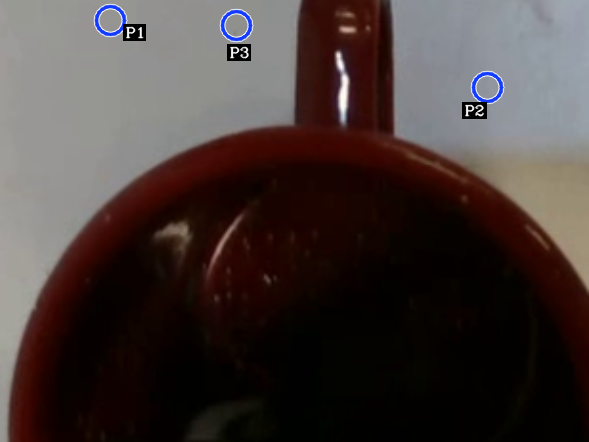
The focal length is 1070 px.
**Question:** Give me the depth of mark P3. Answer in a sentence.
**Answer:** Its depth is about 10 inches.

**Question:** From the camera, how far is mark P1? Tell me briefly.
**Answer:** Maybe 10 inches.

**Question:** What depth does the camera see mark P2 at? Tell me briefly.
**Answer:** 10 inches or so.

